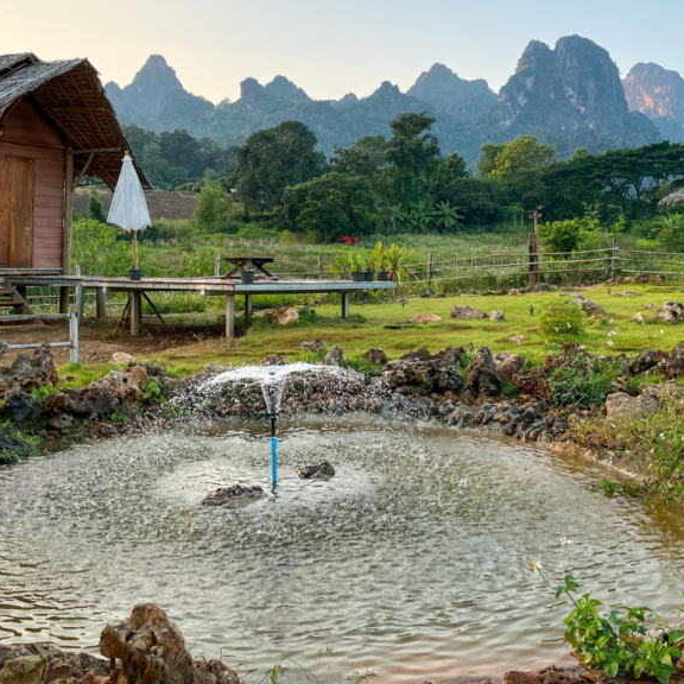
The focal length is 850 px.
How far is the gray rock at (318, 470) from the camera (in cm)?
641.8
